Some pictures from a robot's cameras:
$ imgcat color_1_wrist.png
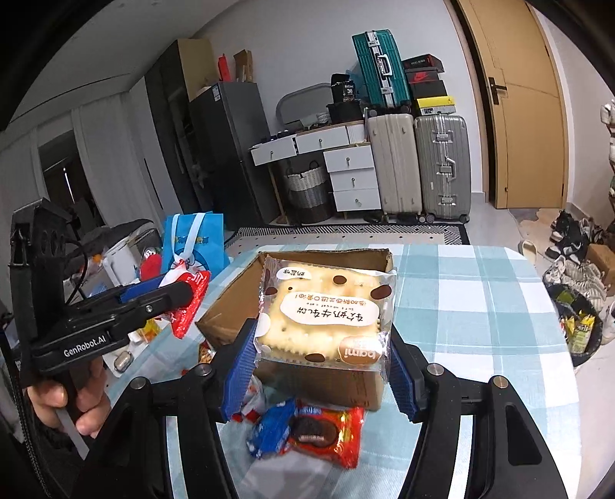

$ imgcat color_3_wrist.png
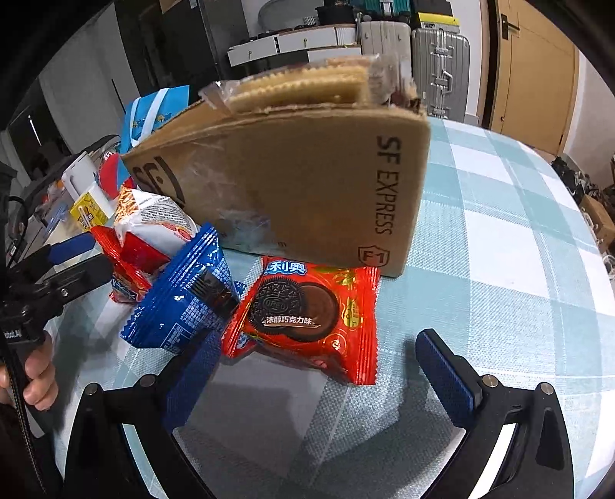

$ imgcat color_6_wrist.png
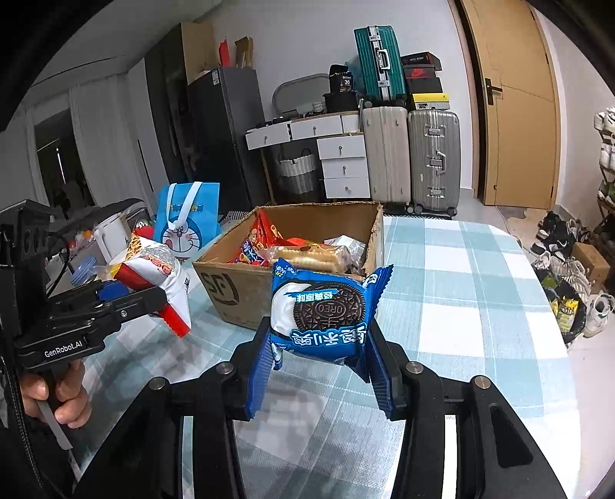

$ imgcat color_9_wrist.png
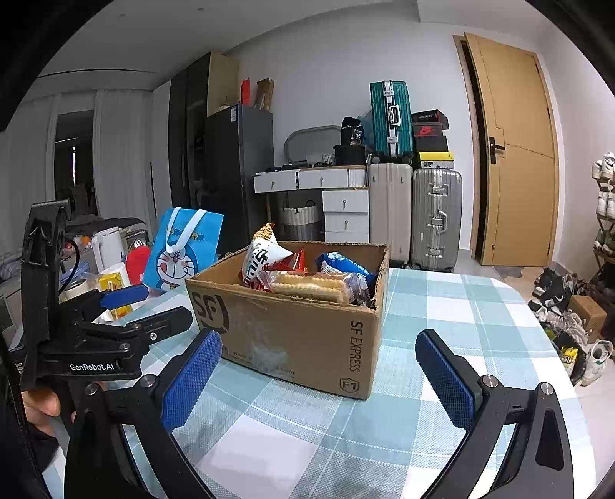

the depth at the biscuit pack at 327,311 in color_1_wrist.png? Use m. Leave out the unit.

0.11

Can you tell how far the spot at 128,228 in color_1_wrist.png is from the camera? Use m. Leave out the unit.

1.40

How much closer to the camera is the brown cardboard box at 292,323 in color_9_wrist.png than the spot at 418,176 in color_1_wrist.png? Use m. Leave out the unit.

1.25

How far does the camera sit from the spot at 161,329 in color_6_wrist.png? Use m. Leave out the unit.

0.31

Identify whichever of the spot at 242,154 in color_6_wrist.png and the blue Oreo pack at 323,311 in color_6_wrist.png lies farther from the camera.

spot at 242,154 in color_6_wrist.png

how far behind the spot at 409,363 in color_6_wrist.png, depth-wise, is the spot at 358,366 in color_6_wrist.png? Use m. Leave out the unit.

0.03

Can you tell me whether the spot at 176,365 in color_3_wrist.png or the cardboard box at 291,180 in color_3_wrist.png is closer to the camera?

spot at 176,365 in color_3_wrist.png

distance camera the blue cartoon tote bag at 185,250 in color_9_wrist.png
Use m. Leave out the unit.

0.56

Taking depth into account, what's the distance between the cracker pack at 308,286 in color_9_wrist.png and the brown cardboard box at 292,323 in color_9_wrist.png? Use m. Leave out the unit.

0.03

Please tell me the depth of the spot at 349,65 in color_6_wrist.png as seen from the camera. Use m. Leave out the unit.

1.41

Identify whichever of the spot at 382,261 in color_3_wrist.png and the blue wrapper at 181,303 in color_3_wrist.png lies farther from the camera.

spot at 382,261 in color_3_wrist.png

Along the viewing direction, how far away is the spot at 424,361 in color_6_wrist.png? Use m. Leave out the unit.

0.21

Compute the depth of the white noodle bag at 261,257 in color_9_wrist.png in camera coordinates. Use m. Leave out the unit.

0.24

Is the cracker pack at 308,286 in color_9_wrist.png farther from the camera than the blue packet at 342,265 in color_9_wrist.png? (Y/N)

N

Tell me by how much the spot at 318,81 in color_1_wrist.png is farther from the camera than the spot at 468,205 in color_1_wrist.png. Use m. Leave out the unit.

0.27

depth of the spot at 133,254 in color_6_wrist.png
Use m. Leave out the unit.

0.16

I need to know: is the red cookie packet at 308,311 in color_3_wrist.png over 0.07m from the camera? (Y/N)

Y

